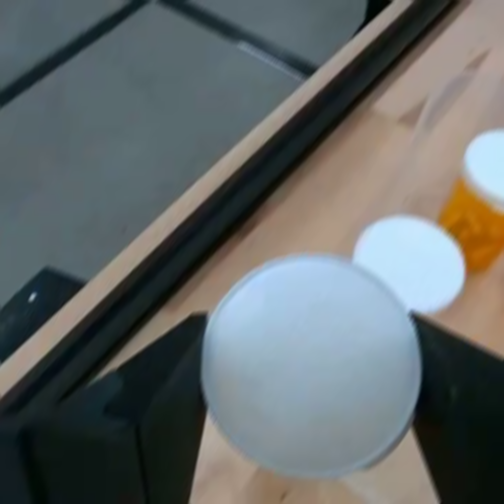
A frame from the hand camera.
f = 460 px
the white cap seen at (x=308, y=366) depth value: 3.5 inches
